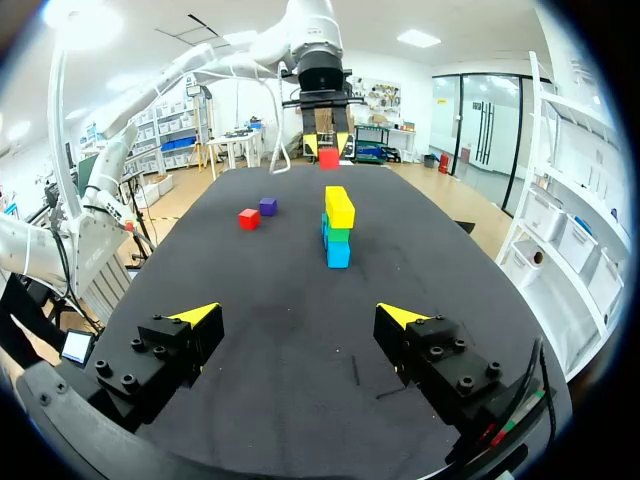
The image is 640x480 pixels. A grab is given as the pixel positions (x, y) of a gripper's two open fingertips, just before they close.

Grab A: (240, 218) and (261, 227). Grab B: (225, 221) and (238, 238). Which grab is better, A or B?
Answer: A

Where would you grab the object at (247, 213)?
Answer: [[237, 221], [264, 222]]

